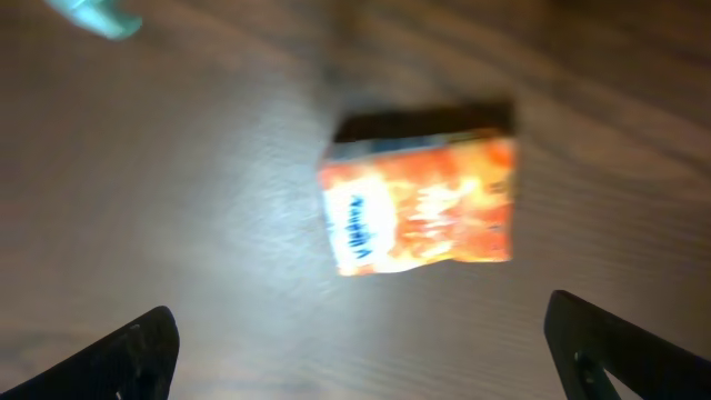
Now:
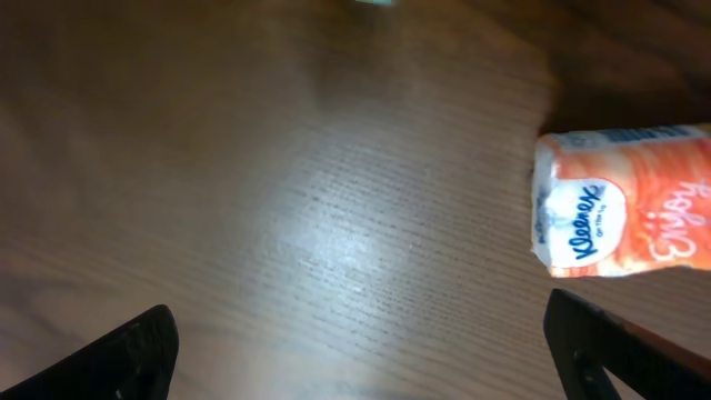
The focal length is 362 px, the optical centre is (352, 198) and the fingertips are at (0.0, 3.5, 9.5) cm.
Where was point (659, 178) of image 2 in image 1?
[411, 184]
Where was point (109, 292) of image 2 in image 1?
out of view
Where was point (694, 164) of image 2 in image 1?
[435, 172]
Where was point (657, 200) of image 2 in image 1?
[413, 204]
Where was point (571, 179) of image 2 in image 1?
[336, 188]
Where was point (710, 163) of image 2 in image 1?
[446, 170]
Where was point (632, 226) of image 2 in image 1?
[399, 228]
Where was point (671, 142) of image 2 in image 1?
[413, 153]
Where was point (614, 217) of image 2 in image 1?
[382, 220]
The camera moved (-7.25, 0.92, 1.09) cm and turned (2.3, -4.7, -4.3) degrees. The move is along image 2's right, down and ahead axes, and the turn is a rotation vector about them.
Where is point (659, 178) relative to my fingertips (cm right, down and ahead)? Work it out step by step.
Match in image 1: (411, 184)
Lens distortion: small
With the camera's turn undone = (411, 184) rotated by (-2.3, 4.7, 4.3) degrees = (442, 204)
Disparity in x = 442 - 659 = -217 px
Pixels from centre = 442 - 352 = 90 px
Depth = (focal length * move right - pixels from centre * move ahead) / disparity = (362 * (-7.25) - 90 * 1.09) / (-217) = (-2624.5 - 98.1) / (-217) = -2722.6 / (-217) = 12.5 cm
Right of the camera ≈ 10.8 cm
Down from the camera ≈ -0.7 cm
Offset = (right, down, depth) - fingertips = (10.8, -0.7, 12.5) - (0.0, 3.5, 9.5) = (10.8, -4.2, 3.0) cm
If I closed now, would that point be between the fingertips? no
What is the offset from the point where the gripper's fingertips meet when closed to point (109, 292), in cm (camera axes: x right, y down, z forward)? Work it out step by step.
Match in image 1: out of view, so can't triangulate
Depth ≈ 22.3 cm
Right of the camera ≈ -15.2 cm
Down from the camera ≈ 5.9 cm
Offset = (right, down, depth) - fingertips = (-15.2, 5.9, 22.3) - (0.0, 3.5, 9.5) = (-15.2, 2.4, 12.8) cm
If I closed now, would that point be between the fingertips? no
